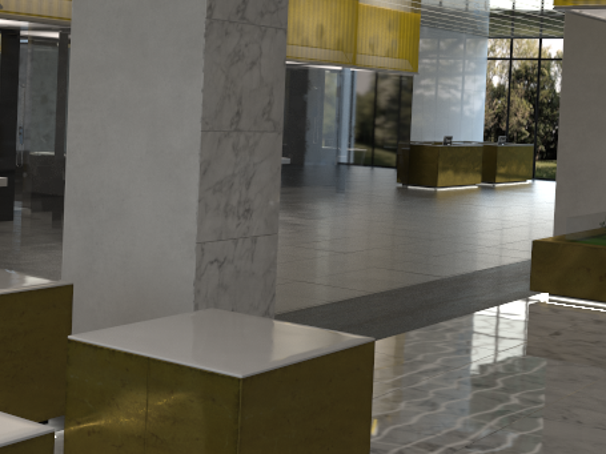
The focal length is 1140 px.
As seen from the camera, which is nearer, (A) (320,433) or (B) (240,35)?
(A) (320,433)

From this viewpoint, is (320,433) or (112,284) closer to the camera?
(320,433)

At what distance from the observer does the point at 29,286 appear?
27.9 feet

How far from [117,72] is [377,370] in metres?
3.99

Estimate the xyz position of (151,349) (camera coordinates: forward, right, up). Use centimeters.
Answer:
(669, -90, -72)

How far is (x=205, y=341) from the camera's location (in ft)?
23.1

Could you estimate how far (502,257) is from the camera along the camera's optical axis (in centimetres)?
2192

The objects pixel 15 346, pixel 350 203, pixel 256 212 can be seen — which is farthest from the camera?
pixel 350 203

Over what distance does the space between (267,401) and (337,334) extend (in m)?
1.18

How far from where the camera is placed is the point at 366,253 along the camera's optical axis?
836 inches

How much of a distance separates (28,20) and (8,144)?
4.62m

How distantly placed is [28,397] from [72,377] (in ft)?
6.08

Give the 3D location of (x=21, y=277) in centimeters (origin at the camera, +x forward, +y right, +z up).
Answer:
(890, -224, -41)

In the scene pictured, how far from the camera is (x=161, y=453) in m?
6.56

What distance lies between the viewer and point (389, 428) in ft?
32.1

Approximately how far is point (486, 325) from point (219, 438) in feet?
29.2

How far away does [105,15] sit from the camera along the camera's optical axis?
10.5m

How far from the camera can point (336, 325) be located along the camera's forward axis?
14.1 metres

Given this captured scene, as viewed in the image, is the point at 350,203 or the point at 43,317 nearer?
the point at 43,317

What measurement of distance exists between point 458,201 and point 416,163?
5.49 m

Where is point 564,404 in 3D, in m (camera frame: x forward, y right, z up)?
(11.10, 2.31, -1.59)

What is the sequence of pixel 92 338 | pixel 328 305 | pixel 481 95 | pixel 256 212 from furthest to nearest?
pixel 481 95 > pixel 328 305 > pixel 256 212 > pixel 92 338

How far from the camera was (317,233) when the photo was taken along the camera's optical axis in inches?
945
